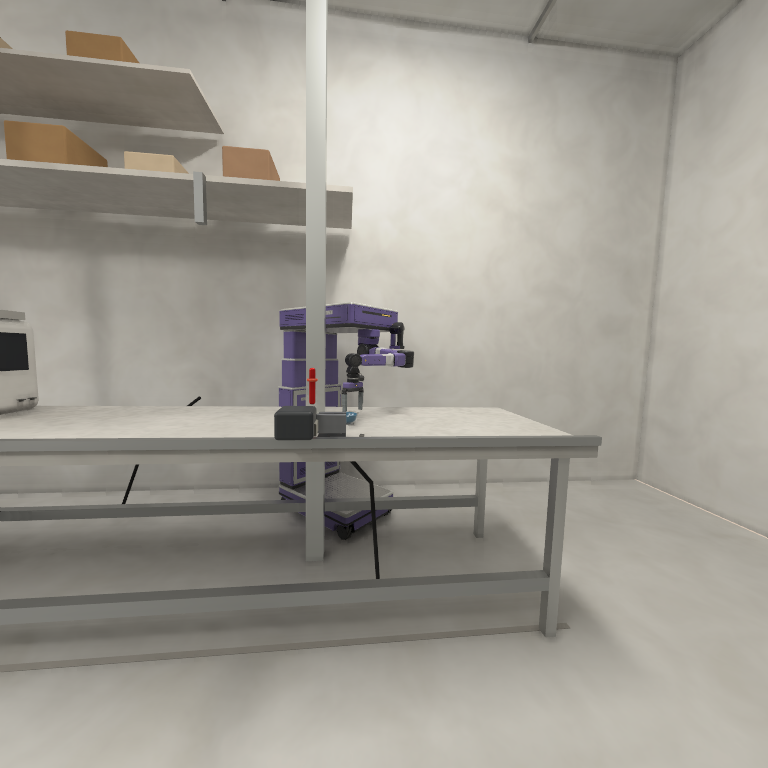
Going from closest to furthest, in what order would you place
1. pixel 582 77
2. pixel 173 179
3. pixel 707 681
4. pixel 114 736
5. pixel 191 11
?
pixel 114 736 < pixel 707 681 < pixel 173 179 < pixel 191 11 < pixel 582 77

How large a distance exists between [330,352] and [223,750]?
2154mm

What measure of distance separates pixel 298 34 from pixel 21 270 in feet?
9.400

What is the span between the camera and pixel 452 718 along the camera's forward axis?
3.659ft

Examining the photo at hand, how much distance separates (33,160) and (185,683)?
9.795ft

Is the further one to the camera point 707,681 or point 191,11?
point 191,11

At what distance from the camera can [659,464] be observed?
310.7 centimetres

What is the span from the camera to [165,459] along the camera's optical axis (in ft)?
3.806

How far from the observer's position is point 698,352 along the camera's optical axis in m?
2.775

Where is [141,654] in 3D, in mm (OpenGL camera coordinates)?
(-972, -1084, -1319)

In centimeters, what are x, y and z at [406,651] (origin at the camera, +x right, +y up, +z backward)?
(9.3, -110.7, -136.1)

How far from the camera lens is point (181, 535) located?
2165 mm

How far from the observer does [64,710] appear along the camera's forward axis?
1112 mm

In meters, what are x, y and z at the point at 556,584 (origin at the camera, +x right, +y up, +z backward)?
(0.747, -0.868, -1.425)

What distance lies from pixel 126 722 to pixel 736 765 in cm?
192.4

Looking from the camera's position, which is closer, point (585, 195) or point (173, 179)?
point (173, 179)

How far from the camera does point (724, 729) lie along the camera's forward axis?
1.101m

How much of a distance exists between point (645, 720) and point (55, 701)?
2.031 m

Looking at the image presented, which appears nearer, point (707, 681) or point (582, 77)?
point (707, 681)

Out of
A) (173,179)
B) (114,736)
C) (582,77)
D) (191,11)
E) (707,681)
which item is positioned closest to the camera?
(114,736)

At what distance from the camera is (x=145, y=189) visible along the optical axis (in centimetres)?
214.3

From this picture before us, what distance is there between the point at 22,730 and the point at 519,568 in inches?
83.58

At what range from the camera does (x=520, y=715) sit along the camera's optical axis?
112.9 centimetres
